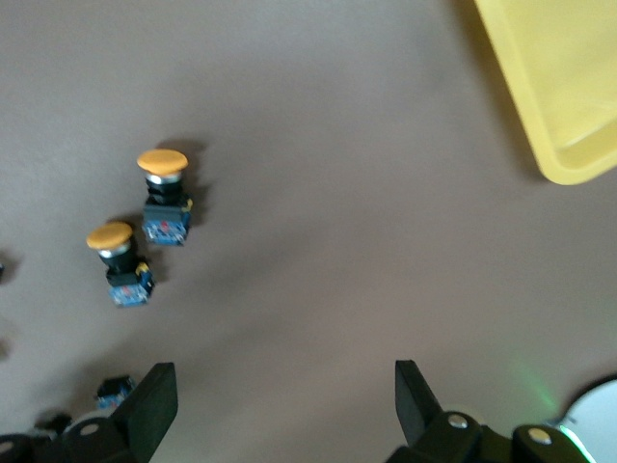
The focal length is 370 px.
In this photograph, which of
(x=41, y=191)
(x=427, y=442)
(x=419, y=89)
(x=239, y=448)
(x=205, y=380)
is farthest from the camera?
(x=239, y=448)

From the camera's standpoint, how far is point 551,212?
377 mm

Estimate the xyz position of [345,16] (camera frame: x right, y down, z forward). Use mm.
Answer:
(27, -165, 283)

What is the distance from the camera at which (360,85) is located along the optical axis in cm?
30.8

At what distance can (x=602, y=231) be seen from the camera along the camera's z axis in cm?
39.3

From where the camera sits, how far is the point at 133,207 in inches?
13.73

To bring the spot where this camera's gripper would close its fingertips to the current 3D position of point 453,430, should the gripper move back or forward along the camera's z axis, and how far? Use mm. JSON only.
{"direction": "back", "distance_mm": 64}

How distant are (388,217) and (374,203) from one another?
2.2cm

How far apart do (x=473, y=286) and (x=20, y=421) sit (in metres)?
0.592

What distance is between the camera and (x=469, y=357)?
18.58 inches

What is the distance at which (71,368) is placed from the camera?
441mm

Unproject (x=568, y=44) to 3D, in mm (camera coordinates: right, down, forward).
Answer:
(210, -153, 301)

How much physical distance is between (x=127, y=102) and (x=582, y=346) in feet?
1.924

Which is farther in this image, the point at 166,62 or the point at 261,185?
the point at 261,185

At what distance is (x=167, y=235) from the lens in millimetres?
334

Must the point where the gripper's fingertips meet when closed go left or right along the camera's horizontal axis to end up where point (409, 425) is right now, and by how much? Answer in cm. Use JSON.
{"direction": "right", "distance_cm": 4.5}

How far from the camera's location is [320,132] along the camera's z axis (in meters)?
0.325

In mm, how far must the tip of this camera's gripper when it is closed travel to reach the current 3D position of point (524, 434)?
95

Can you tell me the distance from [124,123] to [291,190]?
15.3 cm

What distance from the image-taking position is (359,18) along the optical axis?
0.933 ft

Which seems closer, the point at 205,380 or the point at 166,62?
the point at 166,62

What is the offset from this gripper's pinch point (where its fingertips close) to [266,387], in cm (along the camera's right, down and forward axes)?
(-4.6, 13.8, 31.2)

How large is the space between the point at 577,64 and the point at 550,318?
0.290 meters

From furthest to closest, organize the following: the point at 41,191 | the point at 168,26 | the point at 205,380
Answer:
1. the point at 205,380
2. the point at 41,191
3. the point at 168,26

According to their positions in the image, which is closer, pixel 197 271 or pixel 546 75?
pixel 546 75

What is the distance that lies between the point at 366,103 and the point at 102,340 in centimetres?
38.3

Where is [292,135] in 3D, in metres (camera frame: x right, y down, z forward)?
(-0.016, -0.085, 0.324)
